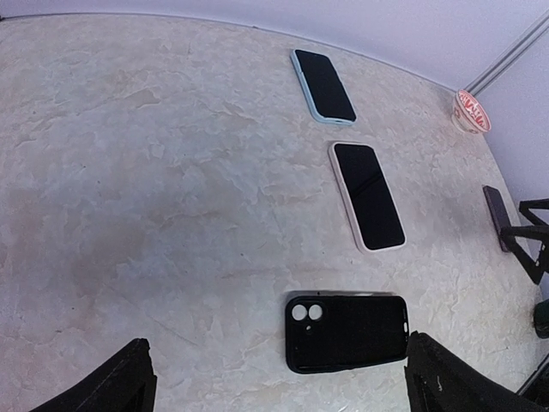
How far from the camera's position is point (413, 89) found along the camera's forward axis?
579mm

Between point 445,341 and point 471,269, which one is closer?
point 445,341

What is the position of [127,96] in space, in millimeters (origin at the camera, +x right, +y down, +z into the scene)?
(-175, -130, 313)

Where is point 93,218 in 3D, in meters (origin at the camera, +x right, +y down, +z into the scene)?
(-0.169, 0.011, 0.246)

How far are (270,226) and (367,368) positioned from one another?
0.611 ft

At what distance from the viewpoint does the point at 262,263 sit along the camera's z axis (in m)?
0.291

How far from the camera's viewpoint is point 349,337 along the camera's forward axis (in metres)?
0.286

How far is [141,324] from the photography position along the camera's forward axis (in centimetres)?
22.7

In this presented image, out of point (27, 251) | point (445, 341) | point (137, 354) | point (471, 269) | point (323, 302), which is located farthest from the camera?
point (471, 269)

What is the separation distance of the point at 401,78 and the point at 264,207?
0.477 m

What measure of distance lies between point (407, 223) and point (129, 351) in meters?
0.387

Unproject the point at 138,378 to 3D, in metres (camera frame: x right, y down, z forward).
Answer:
(-0.045, 0.056, 0.082)

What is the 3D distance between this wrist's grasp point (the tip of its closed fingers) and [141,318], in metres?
0.182

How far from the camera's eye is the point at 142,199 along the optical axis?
0.895 feet

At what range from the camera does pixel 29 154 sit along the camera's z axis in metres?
0.241

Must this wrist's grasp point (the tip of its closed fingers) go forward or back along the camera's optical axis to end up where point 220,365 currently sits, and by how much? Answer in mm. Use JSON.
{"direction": "forward", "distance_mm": 142}

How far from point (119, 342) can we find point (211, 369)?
3.22 inches

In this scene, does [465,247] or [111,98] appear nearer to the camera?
[111,98]

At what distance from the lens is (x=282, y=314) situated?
0.276 metres

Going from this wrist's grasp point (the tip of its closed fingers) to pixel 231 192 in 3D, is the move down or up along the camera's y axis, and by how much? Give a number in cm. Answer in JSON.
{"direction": "up", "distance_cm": 6.5}

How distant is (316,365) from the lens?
26.2cm

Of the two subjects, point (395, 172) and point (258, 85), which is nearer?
point (258, 85)

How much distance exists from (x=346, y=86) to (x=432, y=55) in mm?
329

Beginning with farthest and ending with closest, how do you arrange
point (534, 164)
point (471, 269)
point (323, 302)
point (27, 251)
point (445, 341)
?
point (534, 164), point (471, 269), point (445, 341), point (323, 302), point (27, 251)

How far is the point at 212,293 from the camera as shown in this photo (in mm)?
262

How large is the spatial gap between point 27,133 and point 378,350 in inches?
17.85

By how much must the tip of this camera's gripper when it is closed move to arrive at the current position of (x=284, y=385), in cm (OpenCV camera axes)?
(0.7, 11.4, 15.2)
